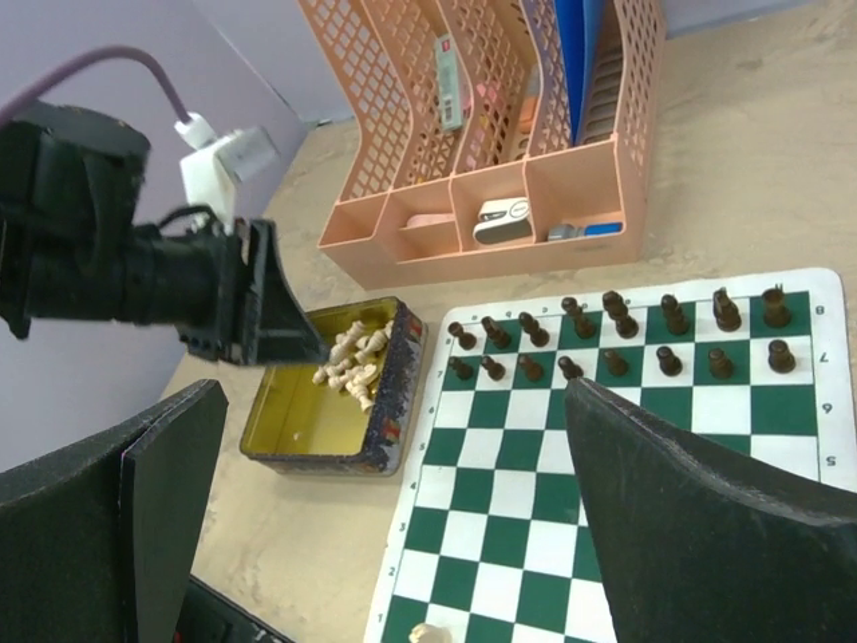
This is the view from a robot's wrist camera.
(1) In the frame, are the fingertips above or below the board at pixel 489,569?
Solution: above
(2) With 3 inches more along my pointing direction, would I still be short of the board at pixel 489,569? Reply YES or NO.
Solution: NO
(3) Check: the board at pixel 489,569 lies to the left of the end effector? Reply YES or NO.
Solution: NO
